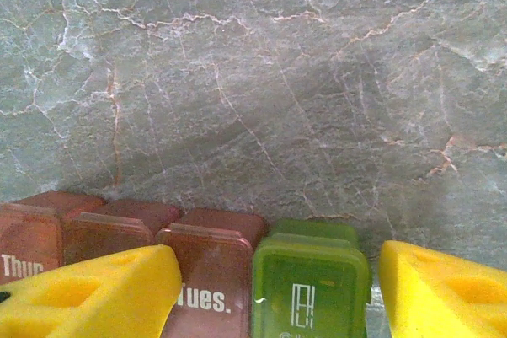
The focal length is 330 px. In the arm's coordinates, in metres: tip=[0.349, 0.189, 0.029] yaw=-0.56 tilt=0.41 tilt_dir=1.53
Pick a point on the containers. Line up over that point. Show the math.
Containers: at (210, 270)
Spot straight below the gripper: (274, 256)
Error right in the picture ~ -0.016 m
Error up in the picture ~ -0.002 m
Picture right, in the arm's axes = (cos(yaw), sin(yaw)) = (cos(-0.56), sin(-0.56)) = (0.847, -0.531)
Picture up, in the arm's axes = (-sin(yaw), cos(yaw)) = (0.531, 0.847)
Move = error right * picture right + error up * picture up = -0.016 * (0.847, -0.531) + (-0.002) * (0.531, 0.847) = (-0.015, 0.007) m
Goal = tip + move = (0.349, 0.189) + (-0.015, 0.007) = (0.334, 0.196) m
Distance to move = sqrt((-0.015)**2 + 0.007**2) = 0.017 m
Lined up already (within 0.02 m)? 0.017 < 0.02, so yes
